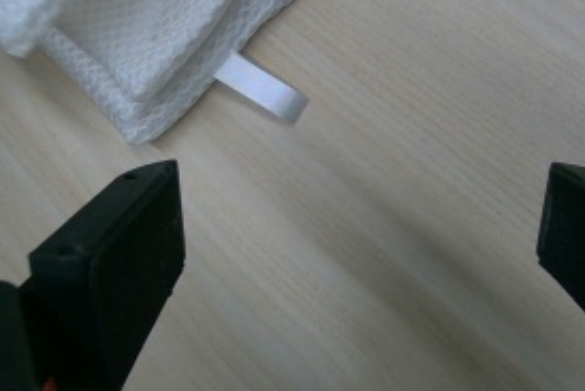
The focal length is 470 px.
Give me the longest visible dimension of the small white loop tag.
32 mm
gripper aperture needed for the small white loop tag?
12 mm
